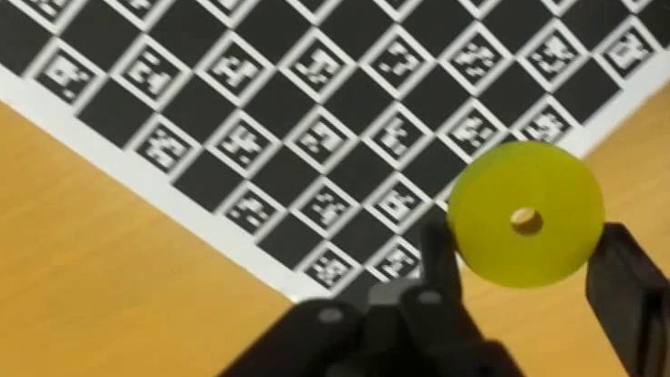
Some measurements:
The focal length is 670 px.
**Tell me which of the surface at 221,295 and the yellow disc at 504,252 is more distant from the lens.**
the surface at 221,295

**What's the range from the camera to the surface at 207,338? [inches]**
approx. 12.5 inches

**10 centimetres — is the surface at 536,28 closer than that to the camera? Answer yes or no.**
no

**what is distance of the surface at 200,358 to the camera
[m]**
approx. 0.323 metres

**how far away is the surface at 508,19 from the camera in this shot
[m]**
approx. 0.227 metres

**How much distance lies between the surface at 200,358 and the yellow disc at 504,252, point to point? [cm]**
approx. 20.6 centimetres

